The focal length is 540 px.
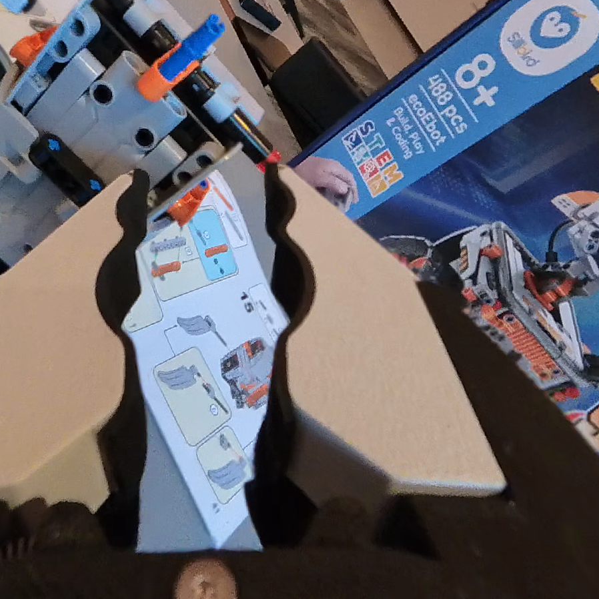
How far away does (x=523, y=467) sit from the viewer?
7.4cm

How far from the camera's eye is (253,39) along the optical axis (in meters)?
0.523

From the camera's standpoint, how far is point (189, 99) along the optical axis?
0.139 meters

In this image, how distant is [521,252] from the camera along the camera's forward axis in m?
0.307

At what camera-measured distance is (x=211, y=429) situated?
242 millimetres

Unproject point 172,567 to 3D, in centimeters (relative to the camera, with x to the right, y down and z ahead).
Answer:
(-1.3, 2.5, 5.5)

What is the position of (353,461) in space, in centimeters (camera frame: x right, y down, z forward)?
(0.6, 1.9, 7.2)

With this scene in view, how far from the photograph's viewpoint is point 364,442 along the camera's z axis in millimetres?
73

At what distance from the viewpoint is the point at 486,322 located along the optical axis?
12.58 inches

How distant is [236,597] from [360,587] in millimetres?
12

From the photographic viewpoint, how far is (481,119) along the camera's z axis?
31.1cm

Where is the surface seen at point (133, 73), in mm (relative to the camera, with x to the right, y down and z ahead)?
(-44, -60, 128)

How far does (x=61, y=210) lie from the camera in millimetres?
156

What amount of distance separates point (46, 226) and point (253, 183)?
0.758ft
